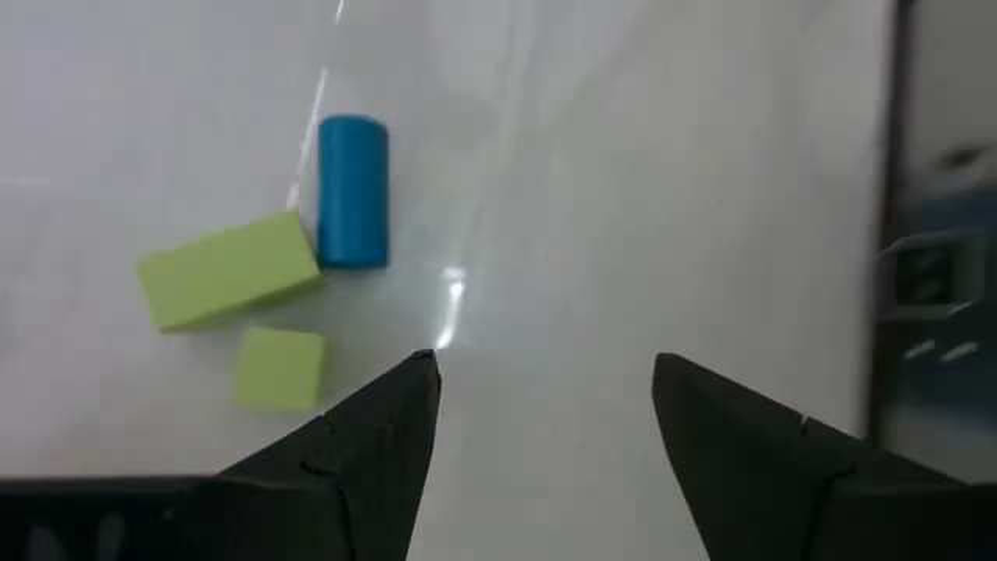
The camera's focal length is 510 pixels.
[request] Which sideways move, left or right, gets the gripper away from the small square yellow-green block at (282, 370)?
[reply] Right.
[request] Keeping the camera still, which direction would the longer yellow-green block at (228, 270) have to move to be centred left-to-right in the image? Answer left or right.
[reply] Right.
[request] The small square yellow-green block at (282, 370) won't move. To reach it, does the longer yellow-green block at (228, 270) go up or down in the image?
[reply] Down.
